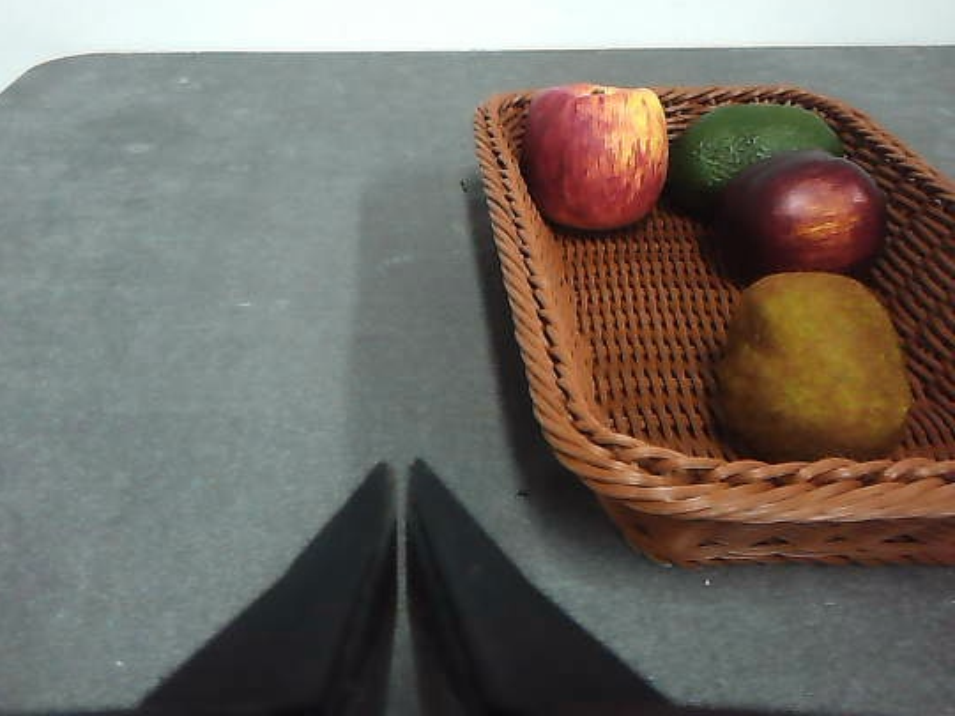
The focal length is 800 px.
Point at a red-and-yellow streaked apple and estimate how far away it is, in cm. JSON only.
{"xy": [595, 142], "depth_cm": 36.7}
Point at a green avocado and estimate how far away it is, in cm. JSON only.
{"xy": [733, 137], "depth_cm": 38.7}
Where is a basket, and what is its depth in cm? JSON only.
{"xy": [619, 313], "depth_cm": 34.7}
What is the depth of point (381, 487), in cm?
11.4
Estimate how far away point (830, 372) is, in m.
0.24
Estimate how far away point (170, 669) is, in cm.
22.2
